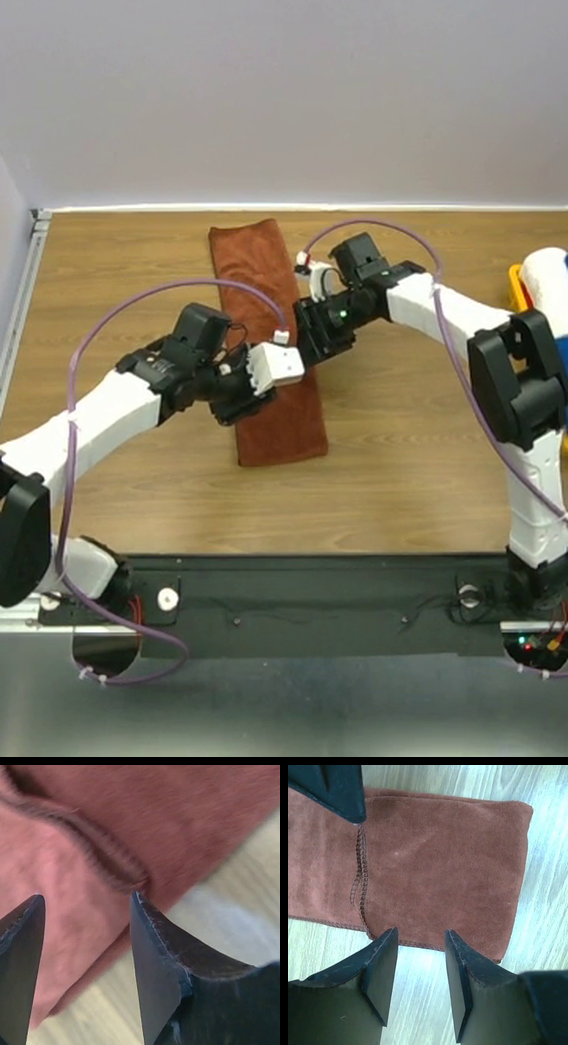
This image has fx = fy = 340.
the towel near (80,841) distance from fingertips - 1.5 inches
